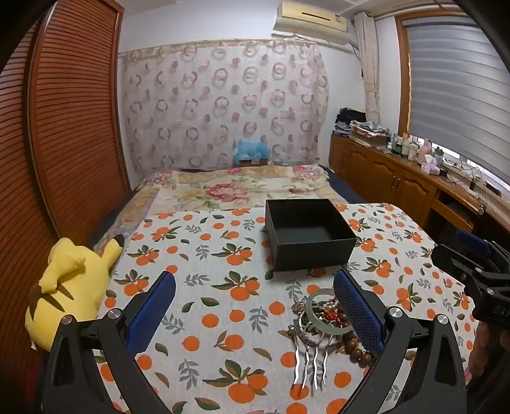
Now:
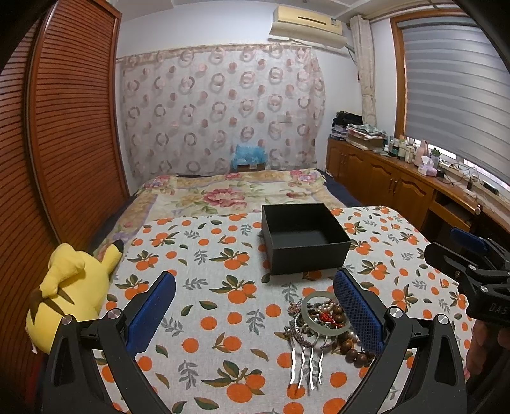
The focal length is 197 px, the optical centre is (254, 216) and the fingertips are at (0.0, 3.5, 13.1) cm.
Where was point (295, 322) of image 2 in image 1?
[299, 321]
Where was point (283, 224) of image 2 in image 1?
[288, 220]
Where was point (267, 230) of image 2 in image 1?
[271, 225]
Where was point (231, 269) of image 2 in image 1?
[234, 265]
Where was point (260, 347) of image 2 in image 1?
[263, 346]
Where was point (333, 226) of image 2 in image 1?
[338, 222]
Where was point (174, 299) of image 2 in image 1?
[174, 298]
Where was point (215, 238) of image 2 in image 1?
[218, 233]
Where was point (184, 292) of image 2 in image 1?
[185, 288]
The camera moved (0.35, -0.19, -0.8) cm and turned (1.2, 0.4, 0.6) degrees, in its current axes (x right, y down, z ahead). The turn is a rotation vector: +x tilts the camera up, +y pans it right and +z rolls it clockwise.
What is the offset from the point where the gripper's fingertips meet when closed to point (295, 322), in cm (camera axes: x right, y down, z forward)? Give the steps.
Same point in image 1: (299, 321)
Lens distortion: too large to triangulate
Depth ≈ 21.0 cm
Right of the camera ≈ 4.9 cm
Down from the camera ≈ 12.9 cm
Offset = (right, down, depth) − fingertips = (4.9, 12.9, 21.0) − (0.0, 3.5, 13.1) = (4.9, 9.4, 7.9) cm
Between the fingers? no
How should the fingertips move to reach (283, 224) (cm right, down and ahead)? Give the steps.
Same point in image 1: (288, 220)
Lens distortion: small
Without the rotation = (288, 220) rotated by (-1.2, -0.4, -0.6) degrees = (287, 224)
Disparity in x = 287 − 283 = 4 px, too small to triangulate
Depth ≈ 38.9 cm
Right of the camera = (x − centre x) × depth / focal length = (283 − 254) × 38.9 / 197 = 5.7 cm
Down from the camera = (y − centre y) × depth / focal length = (224 − 216) × 38.9 / 197 = 1.6 cm
Offset = (right, down, depth) − fingertips = (5.7, 1.6, 38.9) − (0.0, 3.5, 13.1) = (5.7, -1.9, 25.8) cm
Between the fingers? no
